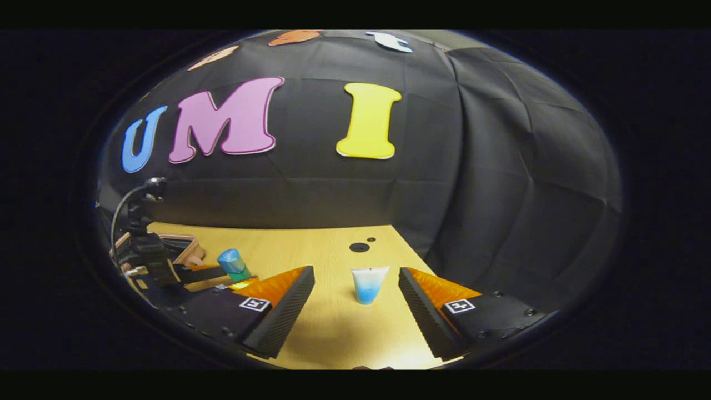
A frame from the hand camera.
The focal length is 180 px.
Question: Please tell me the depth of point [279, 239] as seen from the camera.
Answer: It's roughly 50 centimeters from the lens.

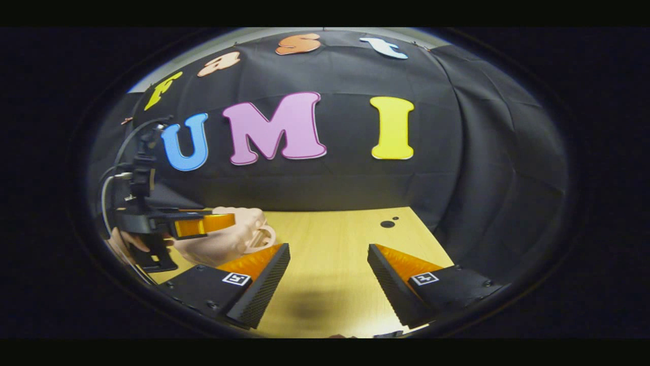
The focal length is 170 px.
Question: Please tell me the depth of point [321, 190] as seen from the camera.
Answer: It's roughly 64 centimeters from the lens.

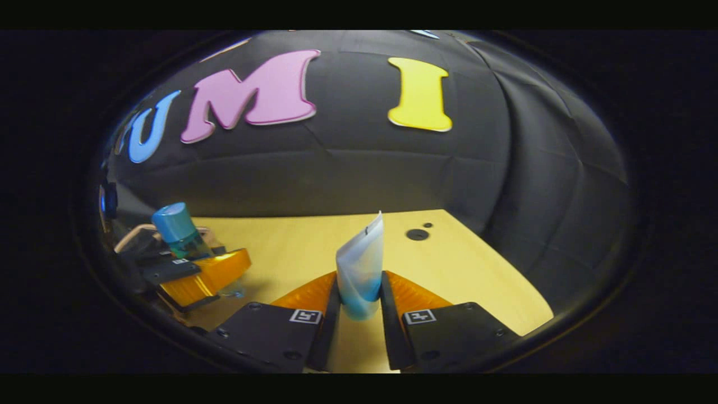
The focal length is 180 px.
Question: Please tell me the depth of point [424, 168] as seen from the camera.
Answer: It's roughly 45 centimeters from the lens.

